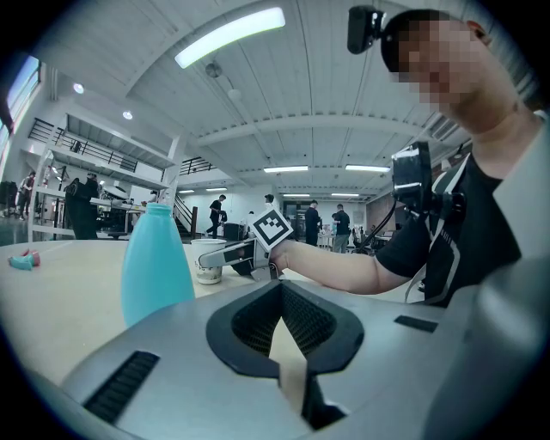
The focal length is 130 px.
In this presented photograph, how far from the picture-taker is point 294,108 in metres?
1.812

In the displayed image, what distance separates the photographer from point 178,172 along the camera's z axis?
2.032 metres

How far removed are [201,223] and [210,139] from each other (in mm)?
3646

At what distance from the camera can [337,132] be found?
224.8 centimetres

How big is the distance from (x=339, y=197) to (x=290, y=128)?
3941 millimetres

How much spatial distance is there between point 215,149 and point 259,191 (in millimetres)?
2281

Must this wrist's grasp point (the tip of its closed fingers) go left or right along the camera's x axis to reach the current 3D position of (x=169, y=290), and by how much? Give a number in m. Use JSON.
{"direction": "left", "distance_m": 0.100}

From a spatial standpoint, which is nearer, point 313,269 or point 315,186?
point 313,269

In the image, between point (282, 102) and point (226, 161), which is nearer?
point (282, 102)

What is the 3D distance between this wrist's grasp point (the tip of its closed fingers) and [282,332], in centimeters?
9.1

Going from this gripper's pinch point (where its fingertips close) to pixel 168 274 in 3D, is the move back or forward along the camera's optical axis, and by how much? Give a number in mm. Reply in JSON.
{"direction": "back", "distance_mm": 24}

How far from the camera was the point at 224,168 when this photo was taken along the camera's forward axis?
3.780m

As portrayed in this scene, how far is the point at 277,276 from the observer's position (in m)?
0.267

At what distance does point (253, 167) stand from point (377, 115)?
358.4cm

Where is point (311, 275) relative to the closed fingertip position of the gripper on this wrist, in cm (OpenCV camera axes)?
(6.6, 7.2, 15.4)

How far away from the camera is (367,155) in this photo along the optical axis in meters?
2.806

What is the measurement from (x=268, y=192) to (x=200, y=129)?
3150mm

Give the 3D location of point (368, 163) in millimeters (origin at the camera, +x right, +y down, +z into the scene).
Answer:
(2613, -1571, 3125)

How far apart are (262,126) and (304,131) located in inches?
34.65

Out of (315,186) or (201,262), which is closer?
(201,262)

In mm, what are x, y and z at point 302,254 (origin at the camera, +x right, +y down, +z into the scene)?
(54, 81, 275)

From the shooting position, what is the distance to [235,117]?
2.028 meters

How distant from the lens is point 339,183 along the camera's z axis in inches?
189.67

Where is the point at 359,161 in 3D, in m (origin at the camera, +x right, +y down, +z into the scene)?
(2.323, -1.591, 3.139)

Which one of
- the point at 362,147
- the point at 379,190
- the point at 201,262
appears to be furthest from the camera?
the point at 379,190

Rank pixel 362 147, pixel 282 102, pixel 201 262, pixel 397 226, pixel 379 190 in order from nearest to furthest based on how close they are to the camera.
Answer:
pixel 201 262, pixel 282 102, pixel 362 147, pixel 397 226, pixel 379 190

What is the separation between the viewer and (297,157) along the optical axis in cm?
339.9
